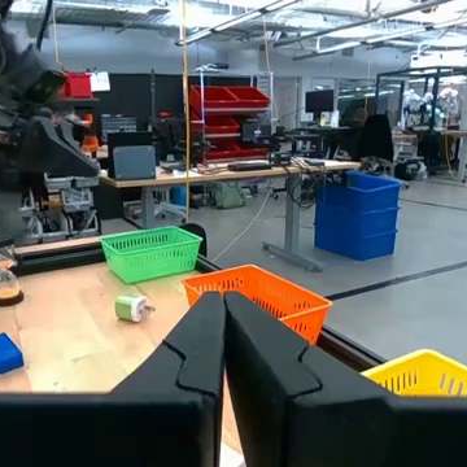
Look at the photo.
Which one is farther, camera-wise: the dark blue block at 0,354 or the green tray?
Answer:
the green tray
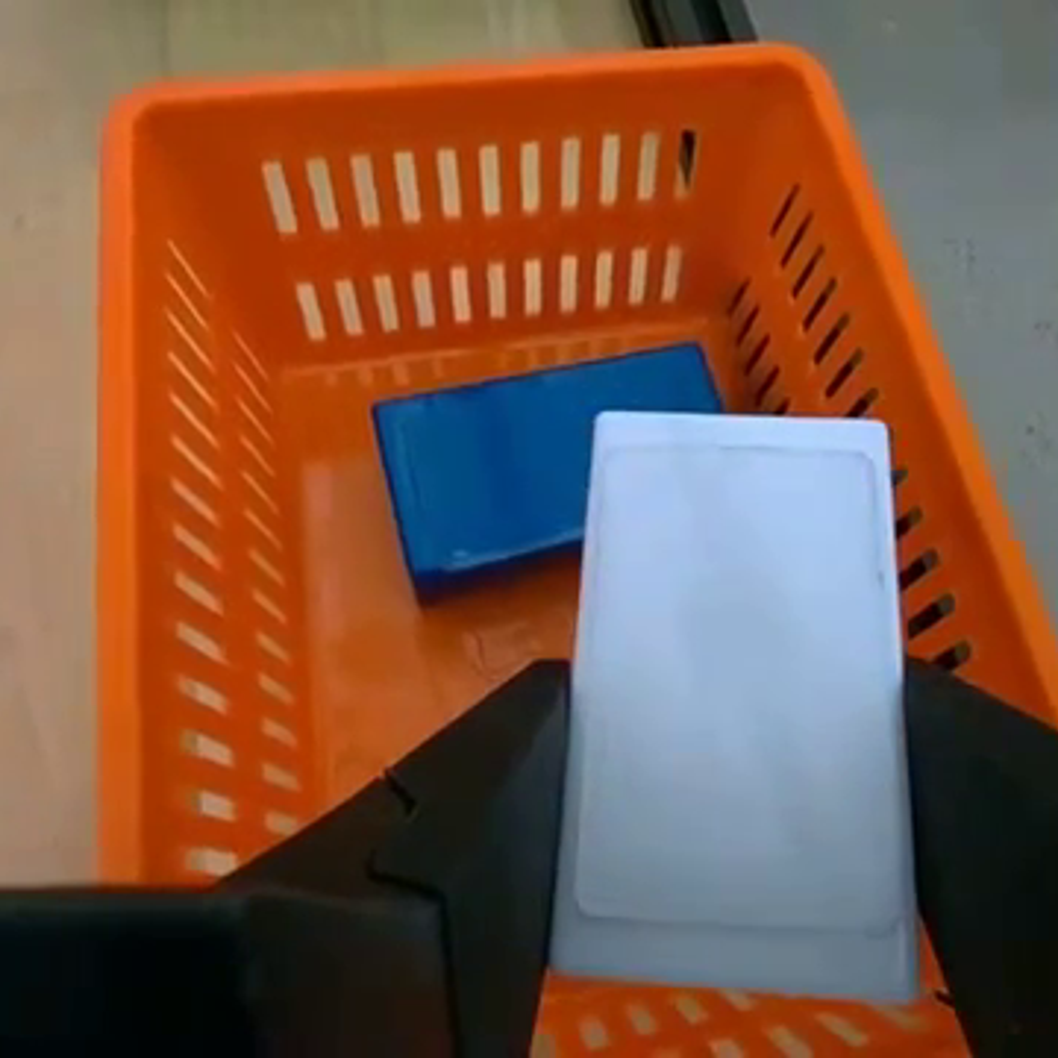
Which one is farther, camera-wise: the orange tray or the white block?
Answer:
the orange tray
